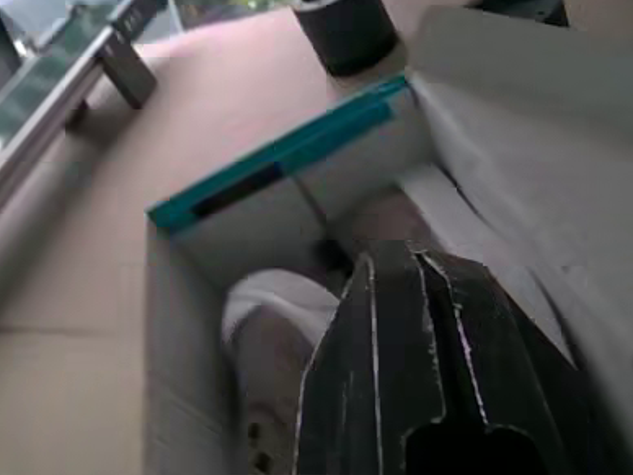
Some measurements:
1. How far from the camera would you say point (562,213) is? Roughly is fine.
It's about 7 in away.
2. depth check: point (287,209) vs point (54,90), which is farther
Probably point (54,90).
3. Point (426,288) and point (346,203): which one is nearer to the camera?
Looks like point (426,288).
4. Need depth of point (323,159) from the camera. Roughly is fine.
Maybe 11 in.
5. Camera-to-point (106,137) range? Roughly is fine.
The depth is 24 in.
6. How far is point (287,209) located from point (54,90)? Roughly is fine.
approx 16 in
